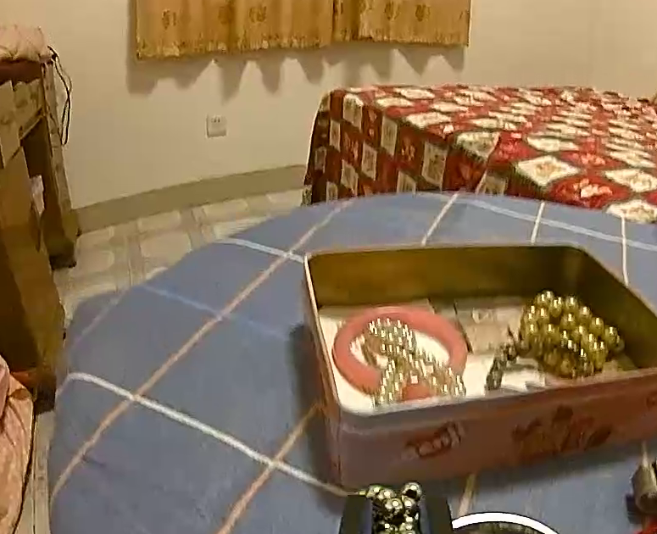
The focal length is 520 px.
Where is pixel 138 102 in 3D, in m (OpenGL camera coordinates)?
(-0.806, 0.722, -2.049)

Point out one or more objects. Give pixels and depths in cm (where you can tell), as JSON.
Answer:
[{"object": "pink bangle", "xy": [393, 347]}, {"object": "pink tin box", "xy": [513, 435], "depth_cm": 21.6}, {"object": "blue plaid cloth", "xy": [182, 403], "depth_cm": 26.4}]

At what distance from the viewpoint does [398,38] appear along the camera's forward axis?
2239 millimetres

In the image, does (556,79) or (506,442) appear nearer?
(506,442)

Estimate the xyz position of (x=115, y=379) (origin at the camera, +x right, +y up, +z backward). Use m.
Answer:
(-0.125, -0.060, -0.281)

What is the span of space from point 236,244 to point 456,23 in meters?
2.311

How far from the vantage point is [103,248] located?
1984mm

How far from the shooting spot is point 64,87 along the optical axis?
1855mm

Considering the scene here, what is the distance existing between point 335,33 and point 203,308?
2097mm

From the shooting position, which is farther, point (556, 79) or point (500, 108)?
point (556, 79)

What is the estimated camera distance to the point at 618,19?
2450 mm

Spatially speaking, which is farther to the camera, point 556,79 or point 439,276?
point 556,79

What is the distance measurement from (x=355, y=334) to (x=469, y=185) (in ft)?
2.123

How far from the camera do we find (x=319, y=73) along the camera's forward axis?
229.0cm

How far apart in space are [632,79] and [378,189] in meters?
2.168

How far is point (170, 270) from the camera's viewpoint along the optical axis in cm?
39.8

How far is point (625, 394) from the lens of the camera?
218 millimetres

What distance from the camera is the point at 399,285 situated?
1.154 ft
